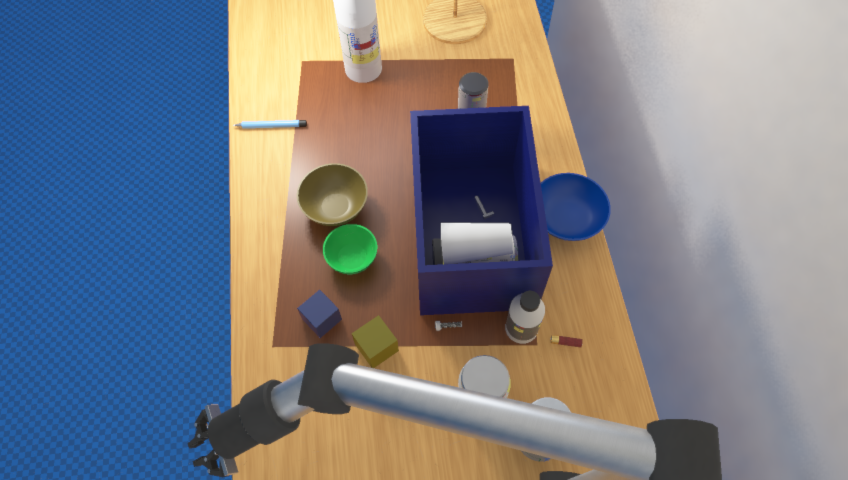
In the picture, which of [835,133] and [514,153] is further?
[514,153]

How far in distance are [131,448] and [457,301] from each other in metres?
1.204

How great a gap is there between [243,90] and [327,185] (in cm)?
30.2

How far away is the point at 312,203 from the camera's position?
1.270 metres

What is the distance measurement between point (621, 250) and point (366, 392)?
3.810 feet

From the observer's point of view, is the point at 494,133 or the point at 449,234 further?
the point at 494,133

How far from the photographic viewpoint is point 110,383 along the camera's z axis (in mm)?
1948

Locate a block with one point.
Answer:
(319, 313)

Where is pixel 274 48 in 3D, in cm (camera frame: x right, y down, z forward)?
(-31.4, -40.3, 146.3)

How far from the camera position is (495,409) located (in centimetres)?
70.5

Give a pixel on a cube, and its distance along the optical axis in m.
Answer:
[375,342], 1.100 m

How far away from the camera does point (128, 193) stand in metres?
2.241

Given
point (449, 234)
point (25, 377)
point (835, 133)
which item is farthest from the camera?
point (25, 377)

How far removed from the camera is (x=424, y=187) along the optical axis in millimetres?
1292

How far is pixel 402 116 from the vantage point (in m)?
1.374

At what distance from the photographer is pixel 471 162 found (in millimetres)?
1291

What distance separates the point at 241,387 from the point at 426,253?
1.256 feet

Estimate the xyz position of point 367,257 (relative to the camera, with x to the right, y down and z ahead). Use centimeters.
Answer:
(-9.9, 3.1, 122.2)

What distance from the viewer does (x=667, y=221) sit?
1467 mm
